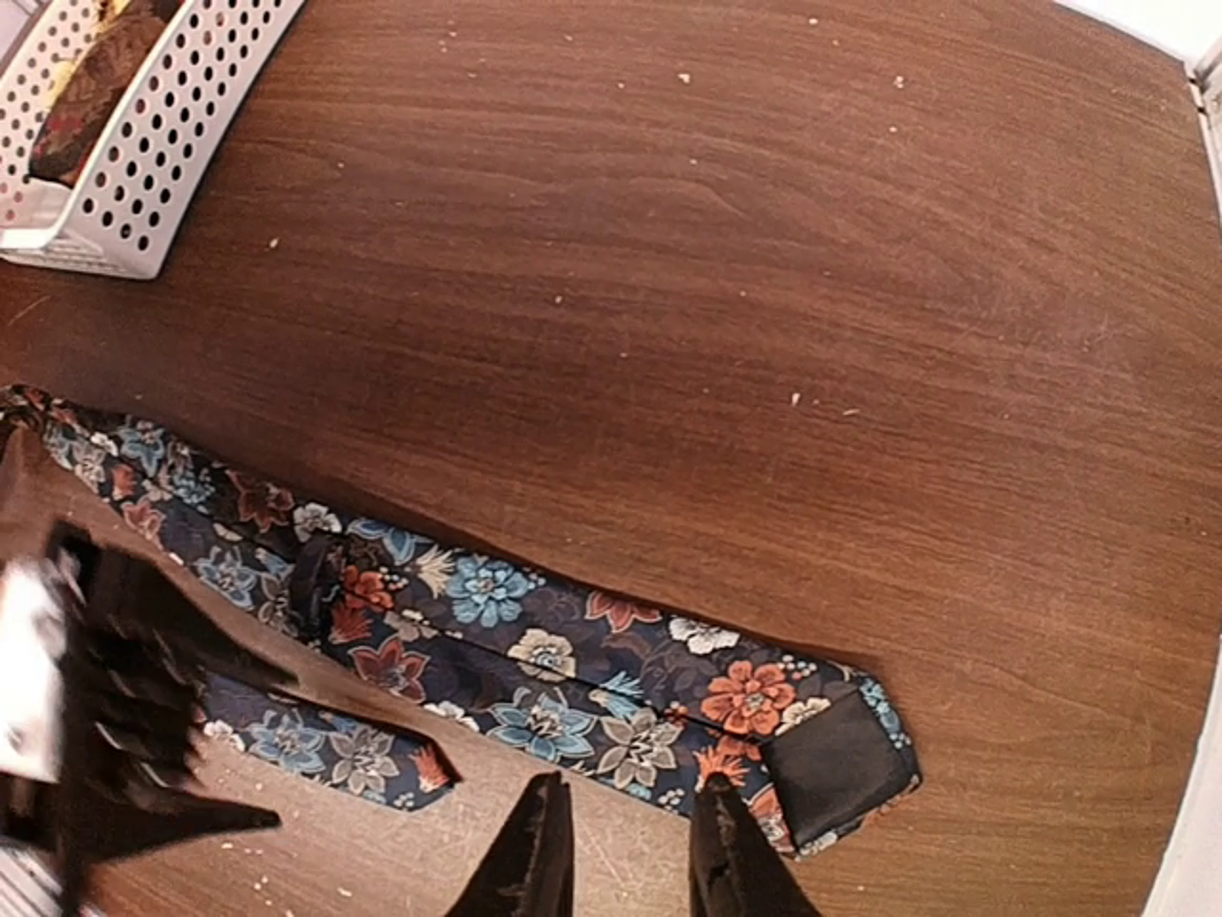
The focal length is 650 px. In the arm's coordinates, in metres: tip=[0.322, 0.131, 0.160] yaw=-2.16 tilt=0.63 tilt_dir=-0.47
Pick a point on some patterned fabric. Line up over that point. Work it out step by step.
Patterned fabric: at (625, 692)
Spot straight below the gripper: (664, 679)
Gap right in the picture ≈ -0.015 m
Gap up in the picture ≈ -0.004 m
Picture right, in the arm's axes = (cos(yaw), sin(yaw)) = (cos(-2.16), sin(-2.16)) = (-0.556, -0.831)
Picture up, in the arm's axes = (-sin(yaw), cos(yaw)) = (0.831, -0.556)
Move = gap right * picture right + gap up * picture up = -0.015 * (-0.556, -0.831) + (-0.004) * (0.831, -0.556) = (0.005, 0.015) m
Goal = tip + move = (0.322, 0.131) + (0.005, 0.015) = (0.327, 0.146) m
Length of the move = sqrt(0.005^2 + 0.015^2) = 0.016 m
Lined up before the move (within 0.02 m)? 0.016 < 0.02, so yes
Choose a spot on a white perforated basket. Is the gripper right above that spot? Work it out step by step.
White perforated basket: at (111, 224)
Spot straight below the gripper: (664, 679)
Gap right in the picture ≈ -0.270 m
Gap up in the picture ≈ 0.204 m
Picture right, in the arm's axes = (cos(yaw), sin(yaw)) = (cos(-2.16), sin(-2.16)) = (-0.556, -0.831)
Picture up, in the arm's axes = (-sin(yaw), cos(yaw)) = (0.831, -0.556)
Move = gap right * picture right + gap up * picture up = -0.270 * (-0.556, -0.831) + 0.204 * (0.831, -0.556) = (0.320, 0.111) m
Goal = tip + move = (0.322, 0.131) + (0.320, 0.111) = (0.642, 0.242) m
Length of the move = sqrt(0.320^2 + 0.111^2) = 0.339 m
Lined up (within 0.02 m)? 0.339 >= 0.02, so no
